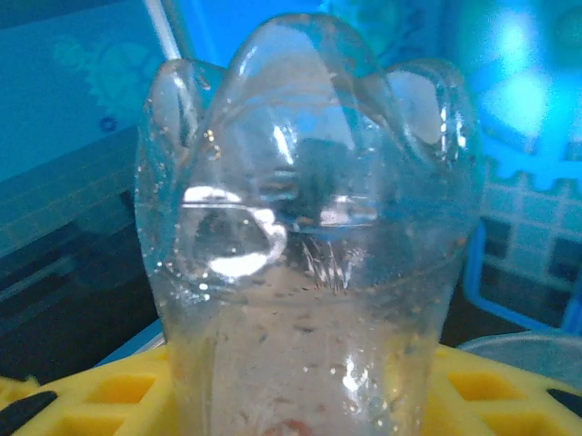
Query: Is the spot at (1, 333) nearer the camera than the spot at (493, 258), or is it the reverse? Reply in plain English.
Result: Going with the spot at (493, 258).
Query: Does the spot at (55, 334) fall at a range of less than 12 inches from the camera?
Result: No.
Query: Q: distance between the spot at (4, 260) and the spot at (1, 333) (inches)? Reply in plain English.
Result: The distance is about 5.4 inches.
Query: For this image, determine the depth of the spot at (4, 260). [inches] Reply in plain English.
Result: Roughly 23.2 inches from the viewpoint.
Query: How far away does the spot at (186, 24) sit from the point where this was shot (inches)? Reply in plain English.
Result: Depth: 25.0 inches.
